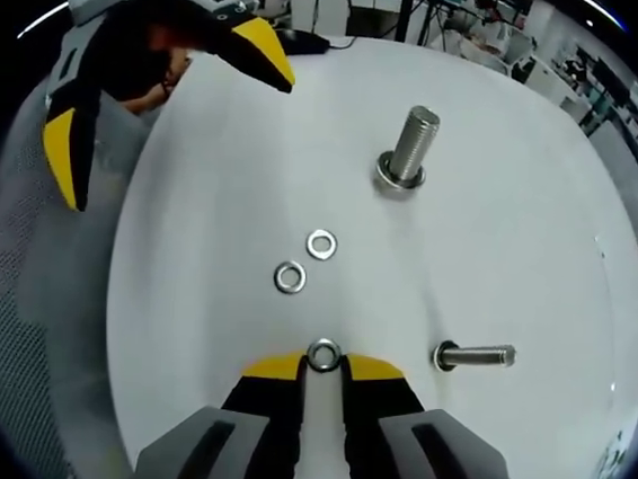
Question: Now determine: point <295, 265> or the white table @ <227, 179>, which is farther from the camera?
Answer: the white table @ <227, 179>

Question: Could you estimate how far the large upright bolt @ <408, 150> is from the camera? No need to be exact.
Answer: 130 mm

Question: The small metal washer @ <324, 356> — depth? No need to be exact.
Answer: 120 mm

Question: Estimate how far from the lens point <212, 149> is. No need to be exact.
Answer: 185 mm

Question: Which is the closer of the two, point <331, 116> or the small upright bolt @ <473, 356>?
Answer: the small upright bolt @ <473, 356>

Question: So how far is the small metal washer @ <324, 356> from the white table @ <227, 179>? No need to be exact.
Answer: 141 mm

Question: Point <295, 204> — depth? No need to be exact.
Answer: 160 mm

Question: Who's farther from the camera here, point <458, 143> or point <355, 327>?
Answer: point <458, 143>

